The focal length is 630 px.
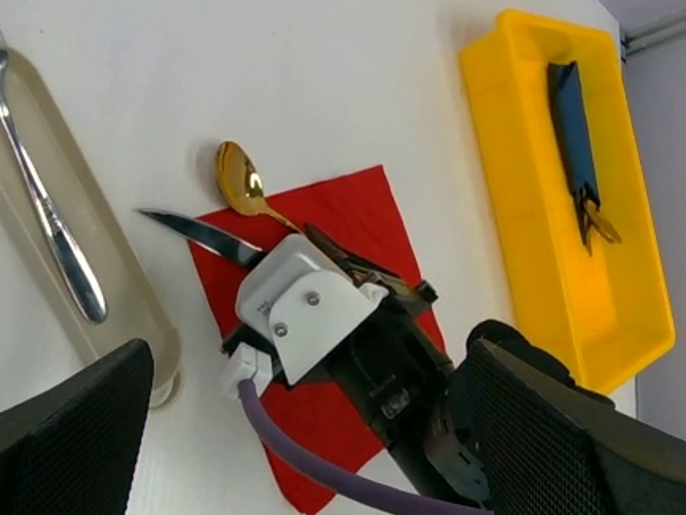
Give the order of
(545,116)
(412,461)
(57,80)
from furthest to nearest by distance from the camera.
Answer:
(545,116)
(57,80)
(412,461)

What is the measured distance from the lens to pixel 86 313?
323 millimetres

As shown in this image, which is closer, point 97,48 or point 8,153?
point 8,153

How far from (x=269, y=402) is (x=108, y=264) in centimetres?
13.5

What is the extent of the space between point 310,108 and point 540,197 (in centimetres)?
23.6

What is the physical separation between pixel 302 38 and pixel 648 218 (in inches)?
18.81

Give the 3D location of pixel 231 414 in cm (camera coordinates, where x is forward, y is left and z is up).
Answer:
(37.7, 6.9, -9.6)

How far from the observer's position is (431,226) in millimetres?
545

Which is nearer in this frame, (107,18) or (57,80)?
(57,80)

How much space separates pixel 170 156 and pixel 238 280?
8.7 cm

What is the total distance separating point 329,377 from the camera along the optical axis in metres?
0.347

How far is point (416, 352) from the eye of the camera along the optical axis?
12.66 inches

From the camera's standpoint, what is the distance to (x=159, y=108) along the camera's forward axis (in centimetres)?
37.9

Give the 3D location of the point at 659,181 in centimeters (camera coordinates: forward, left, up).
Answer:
(92.8, -46.2, 10.9)

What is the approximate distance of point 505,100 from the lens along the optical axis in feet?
1.909

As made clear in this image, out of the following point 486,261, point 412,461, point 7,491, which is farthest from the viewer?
point 486,261

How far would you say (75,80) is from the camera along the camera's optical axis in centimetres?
34.4

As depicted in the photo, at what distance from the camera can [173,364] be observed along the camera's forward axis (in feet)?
1.110

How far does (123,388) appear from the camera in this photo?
127 millimetres

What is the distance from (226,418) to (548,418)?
29.6 centimetres

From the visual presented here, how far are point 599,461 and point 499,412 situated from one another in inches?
2.01

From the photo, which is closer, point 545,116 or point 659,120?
point 545,116

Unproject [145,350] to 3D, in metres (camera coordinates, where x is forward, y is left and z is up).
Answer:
(0.146, 0.047, -0.022)
